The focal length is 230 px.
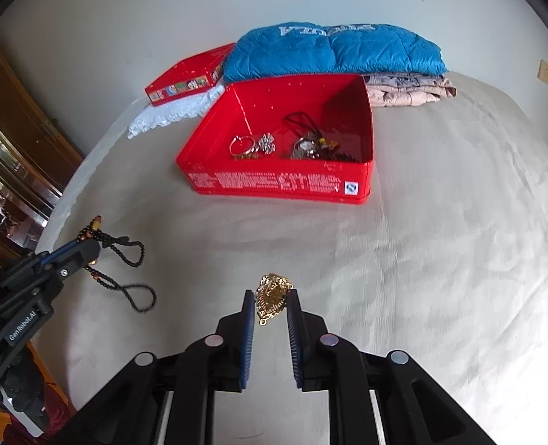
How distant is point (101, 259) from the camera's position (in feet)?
1.057

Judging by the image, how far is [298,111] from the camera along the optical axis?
0.396 metres

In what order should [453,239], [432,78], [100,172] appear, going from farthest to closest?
[100,172], [432,78], [453,239]

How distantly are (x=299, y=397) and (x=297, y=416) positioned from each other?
0.80 inches

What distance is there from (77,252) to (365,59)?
49.5cm

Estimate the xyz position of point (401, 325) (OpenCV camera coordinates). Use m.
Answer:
(0.126, 0.099, 0.185)

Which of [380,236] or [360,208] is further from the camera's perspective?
[360,208]

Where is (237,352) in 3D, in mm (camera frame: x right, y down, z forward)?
(-13, 45, 71)

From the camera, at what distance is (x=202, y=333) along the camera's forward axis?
225 mm

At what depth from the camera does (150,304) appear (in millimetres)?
258

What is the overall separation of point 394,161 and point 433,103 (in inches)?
9.47

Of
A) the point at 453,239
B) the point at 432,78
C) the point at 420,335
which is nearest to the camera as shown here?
the point at 420,335

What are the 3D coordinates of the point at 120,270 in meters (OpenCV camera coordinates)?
(-0.240, 0.072, 0.299)

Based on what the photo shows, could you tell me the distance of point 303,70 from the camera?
0.380 metres

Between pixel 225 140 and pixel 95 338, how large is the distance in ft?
1.329

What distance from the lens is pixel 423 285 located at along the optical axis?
20.0 cm

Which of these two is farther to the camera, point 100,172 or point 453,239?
point 100,172

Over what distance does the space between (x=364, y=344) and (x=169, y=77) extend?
850mm

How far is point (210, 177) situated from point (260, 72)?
0.282 m

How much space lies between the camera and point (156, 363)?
0.059 m

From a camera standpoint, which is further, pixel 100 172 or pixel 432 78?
pixel 100 172

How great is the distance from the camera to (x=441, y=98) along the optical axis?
357 mm

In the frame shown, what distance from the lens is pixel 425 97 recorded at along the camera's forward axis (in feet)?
1.091
